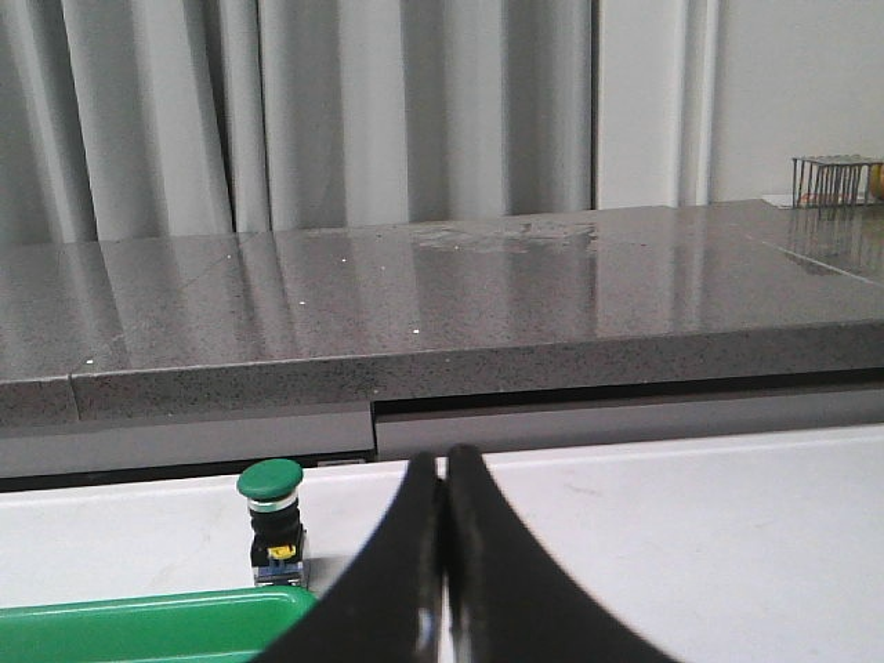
**The gripper needs to line up with the green button at (271, 479); what side-to-side move does that take? Measure in centimetres. Use signs: + is right.**
-10.3

**Ignoring left-right and up-down, how far ahead of the fingers along the tool axis is the green button at (271, 479)? Measure in centimetres.**
24.3

